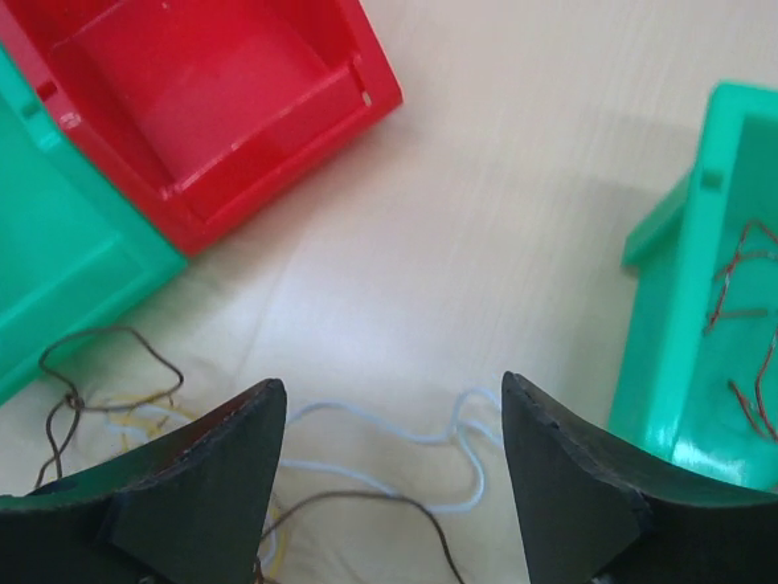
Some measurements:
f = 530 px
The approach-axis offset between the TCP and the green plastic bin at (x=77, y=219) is 12.9 centimetres.
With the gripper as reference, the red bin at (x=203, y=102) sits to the left.
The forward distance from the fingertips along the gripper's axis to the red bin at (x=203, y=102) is 18.1 centimetres.
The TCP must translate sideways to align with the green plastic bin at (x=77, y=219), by 16.4 centimetres left.
